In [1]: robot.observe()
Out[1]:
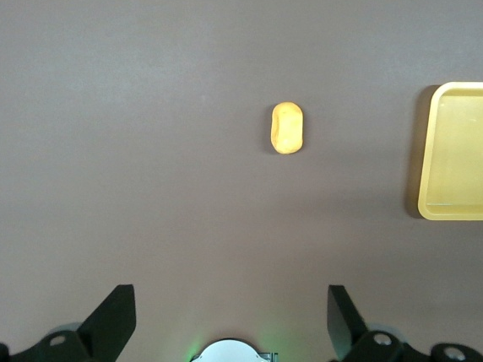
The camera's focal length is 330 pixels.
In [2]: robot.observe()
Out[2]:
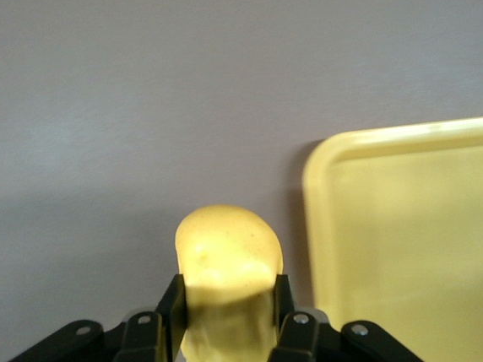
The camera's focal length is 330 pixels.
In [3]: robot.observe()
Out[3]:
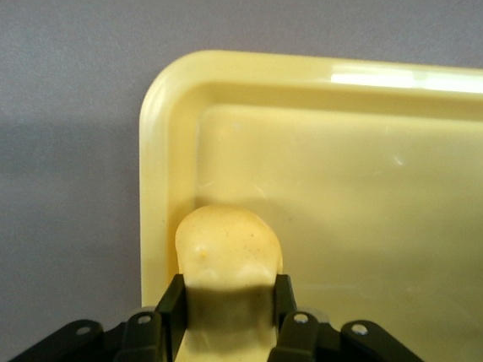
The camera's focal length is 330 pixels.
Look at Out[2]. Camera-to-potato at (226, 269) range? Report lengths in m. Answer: Roughly 0.142 m.
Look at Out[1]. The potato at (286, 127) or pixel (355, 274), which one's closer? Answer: The potato at (286, 127).
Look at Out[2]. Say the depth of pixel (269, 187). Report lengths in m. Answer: About 0.280 m from the camera.
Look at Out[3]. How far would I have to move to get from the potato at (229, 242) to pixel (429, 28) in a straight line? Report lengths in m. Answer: 0.160 m or so.
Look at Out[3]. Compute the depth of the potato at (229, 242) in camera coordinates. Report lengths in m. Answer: It's about 0.148 m away.
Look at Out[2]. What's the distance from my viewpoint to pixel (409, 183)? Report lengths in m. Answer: It's 0.272 m away.
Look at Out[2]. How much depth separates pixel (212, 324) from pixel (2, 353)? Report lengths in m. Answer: Looks like 0.167 m.
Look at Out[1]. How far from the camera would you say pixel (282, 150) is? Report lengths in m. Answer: Roughly 0.583 m.
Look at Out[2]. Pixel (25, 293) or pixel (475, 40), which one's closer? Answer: pixel (475, 40)
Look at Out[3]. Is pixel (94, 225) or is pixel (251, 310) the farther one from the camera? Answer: Pixel (94, 225), it's more distant.
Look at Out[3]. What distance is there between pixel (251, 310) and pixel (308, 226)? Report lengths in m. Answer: They're about 0.078 m apart.
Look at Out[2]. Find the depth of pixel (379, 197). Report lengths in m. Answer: Maybe 0.274 m.
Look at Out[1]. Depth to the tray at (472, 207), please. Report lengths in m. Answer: 0.634 m.
